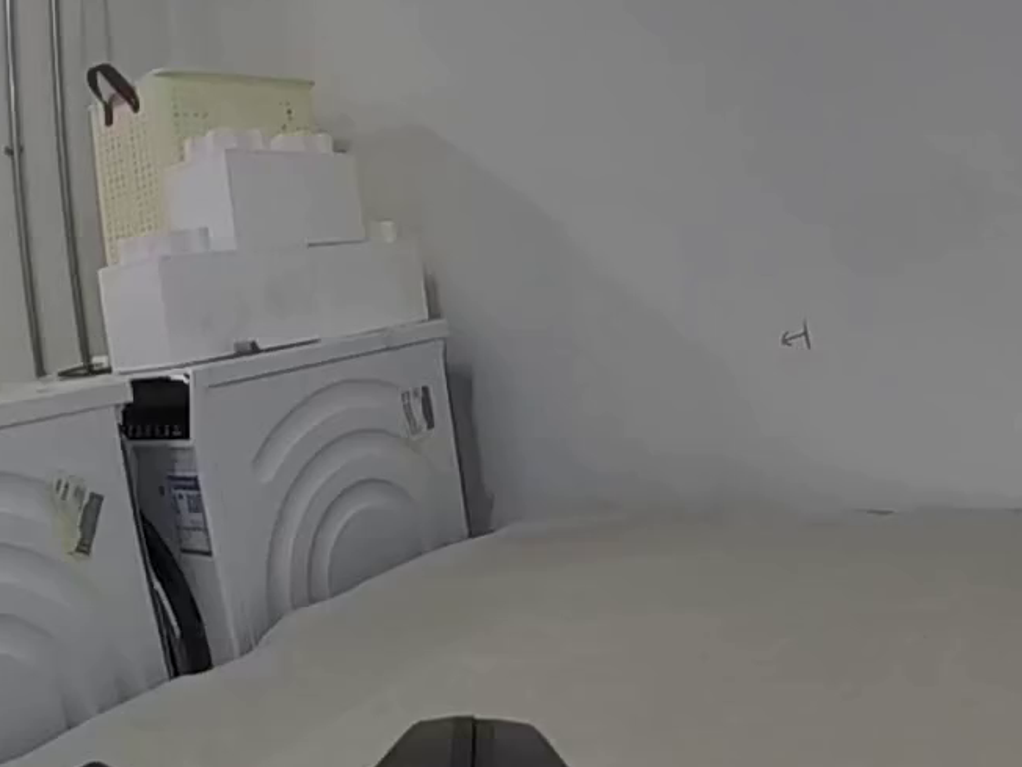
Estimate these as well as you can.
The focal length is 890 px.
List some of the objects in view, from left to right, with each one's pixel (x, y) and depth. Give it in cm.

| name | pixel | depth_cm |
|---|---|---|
| beige plastic crate | [132, 154] | 144.7 |
| white toy block | [171, 308] | 114.3 |
| white washing machine | [278, 482] | 121.3 |
| white toy block | [279, 192] | 134.1 |

